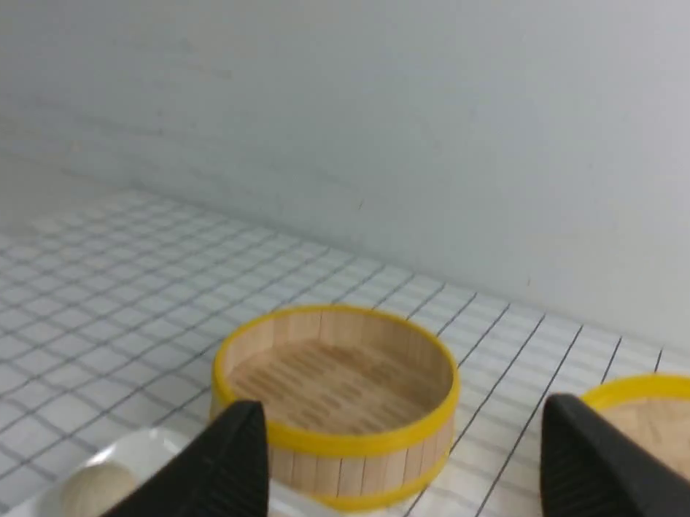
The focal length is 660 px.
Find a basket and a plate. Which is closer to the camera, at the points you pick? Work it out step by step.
Basket: at (348, 370), depth ≈ 65.6 cm
Plate: at (146, 447), depth ≈ 54.3 cm
Compare the depths: 54.3 < 65.6
Answer: plate
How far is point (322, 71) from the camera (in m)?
0.912
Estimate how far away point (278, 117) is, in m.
0.977
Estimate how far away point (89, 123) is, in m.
1.193
